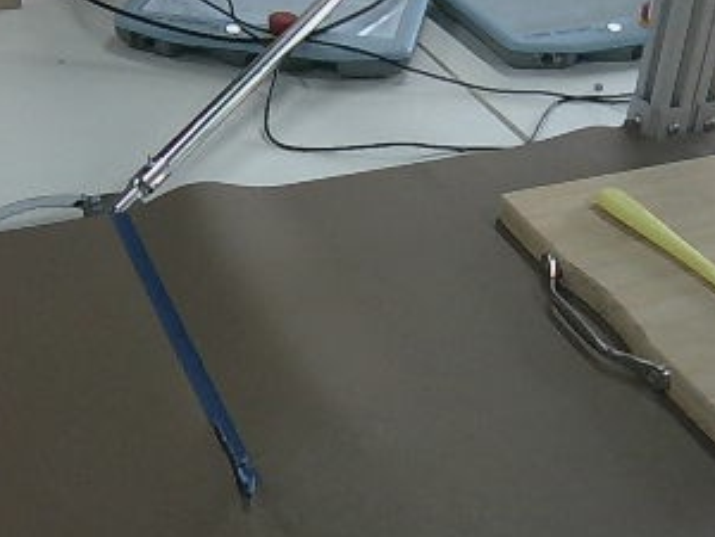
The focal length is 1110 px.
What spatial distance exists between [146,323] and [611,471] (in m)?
0.244

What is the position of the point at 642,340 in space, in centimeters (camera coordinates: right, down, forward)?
(14.5, 3.6, 55.8)

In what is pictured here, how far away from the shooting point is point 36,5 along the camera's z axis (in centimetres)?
118.7

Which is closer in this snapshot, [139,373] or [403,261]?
[139,373]

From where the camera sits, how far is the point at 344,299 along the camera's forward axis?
0.599 m

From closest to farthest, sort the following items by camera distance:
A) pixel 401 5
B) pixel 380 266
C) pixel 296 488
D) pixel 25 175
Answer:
1. pixel 296 488
2. pixel 380 266
3. pixel 25 175
4. pixel 401 5

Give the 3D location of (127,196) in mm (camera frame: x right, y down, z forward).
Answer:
(-172, -54, 840)

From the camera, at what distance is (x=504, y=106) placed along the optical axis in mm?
1043

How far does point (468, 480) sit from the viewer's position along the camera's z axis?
1.601 ft

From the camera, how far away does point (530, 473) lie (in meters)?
0.494

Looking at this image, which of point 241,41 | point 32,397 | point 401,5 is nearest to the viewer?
point 32,397

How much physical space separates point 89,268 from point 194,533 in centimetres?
20.4

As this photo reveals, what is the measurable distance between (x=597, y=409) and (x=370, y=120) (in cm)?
52.5

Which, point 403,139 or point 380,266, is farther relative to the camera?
point 403,139

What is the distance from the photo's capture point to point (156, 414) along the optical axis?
51.6cm

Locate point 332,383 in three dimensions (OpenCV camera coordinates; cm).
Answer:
(-1.2, 5.6, 54.0)

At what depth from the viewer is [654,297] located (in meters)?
0.582

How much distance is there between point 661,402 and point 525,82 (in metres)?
0.606

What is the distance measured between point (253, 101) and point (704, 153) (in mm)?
440

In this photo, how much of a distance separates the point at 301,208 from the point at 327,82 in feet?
1.368

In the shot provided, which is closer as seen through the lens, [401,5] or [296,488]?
[296,488]

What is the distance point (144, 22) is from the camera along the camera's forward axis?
3.557ft

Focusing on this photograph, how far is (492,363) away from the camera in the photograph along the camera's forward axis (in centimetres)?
55.8
